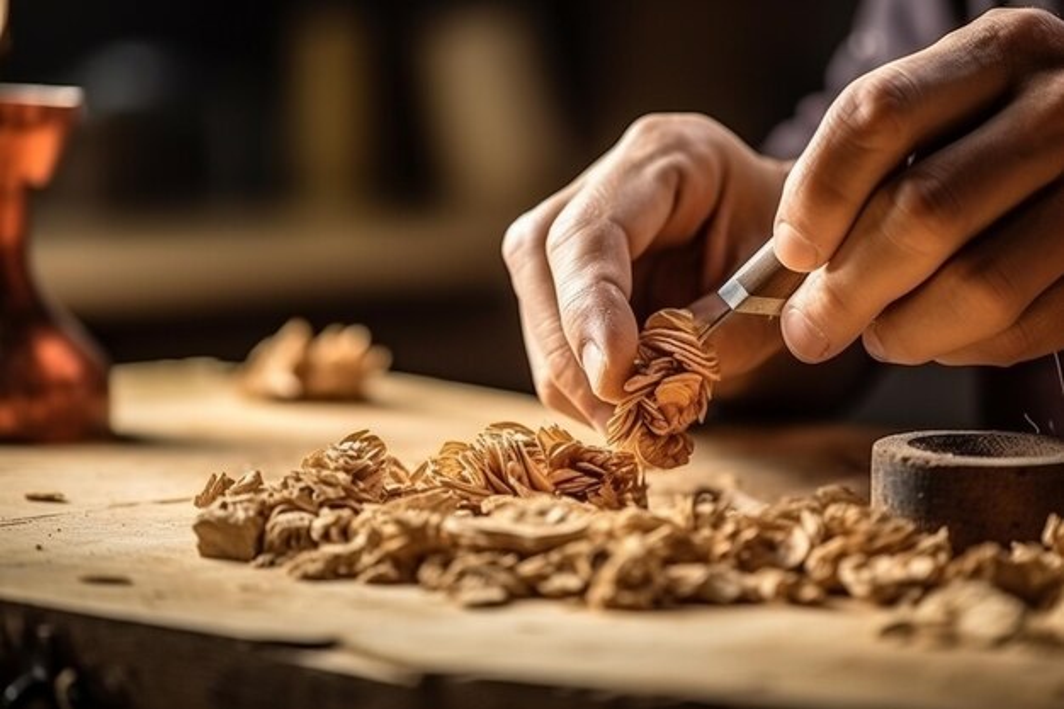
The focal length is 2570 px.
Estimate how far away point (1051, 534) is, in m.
0.678
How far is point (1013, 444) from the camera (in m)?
0.731
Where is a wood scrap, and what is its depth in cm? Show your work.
Pixel: (665, 390)
Edges: (646, 463), (685, 310)
Size in pixels = sqrt((685 - 646)^2 + (463 - 310)^2) = 158 px
Actual size ≈ 4.7 cm
Depth = focal length * actual size / size in pixels = 2570 * 4.7 / 158 = 76.4 cm
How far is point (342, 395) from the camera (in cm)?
107.4
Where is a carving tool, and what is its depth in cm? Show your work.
Pixel: (755, 289)
Edges: (706, 325), (787, 269)
Size in pixels = sqrt((787 - 706)^2 + (325 - 269)^2) = 98 px
Actual size ≈ 2.9 cm
Depth = focal length * actual size / size in pixels = 2570 * 2.9 / 98 = 76.1 cm
